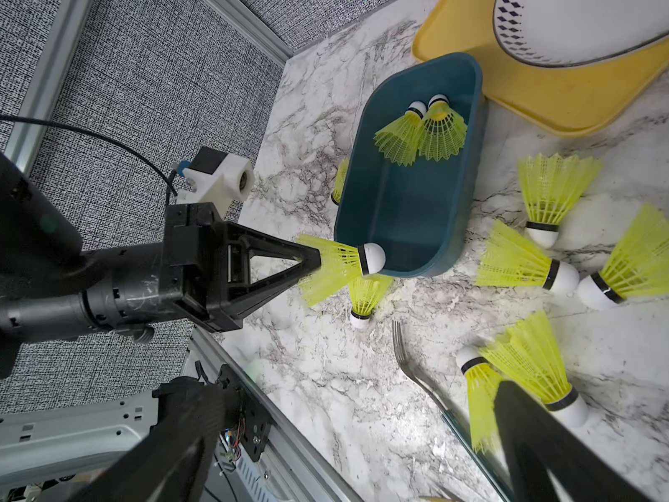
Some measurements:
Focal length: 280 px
### If the end effector should aim straight at the neon yellow-green plastic shuttlecock at (443, 137), what in-plane move is needed? Answer in a sentence.
In its own frame, the gripper should go toward the neon yellow-green plastic shuttlecock at (443, 137) by 10.7 centimetres right and 4.2 centimetres up.

### lateral offset of the teal storage box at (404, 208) from the gripper fingers? Answer in a sentence.
Taken left-right from the claw, the teal storage box is located 6.3 centimetres right.

### Along the approach axis only, how far from the fingertips to the neon yellow-green plastic shuttlecock at (443, 137)? Answer in a sentence.
In the gripper's forward direction, the gap from the tips to the neon yellow-green plastic shuttlecock at (443, 137) measures 31.3 centimetres.

### What advance is still needed to bring the fingertips level with the teal storage box? Answer in a sentence.
Along where the gripper points, the separation between its tips and the teal storage box is 30.7 centimetres.

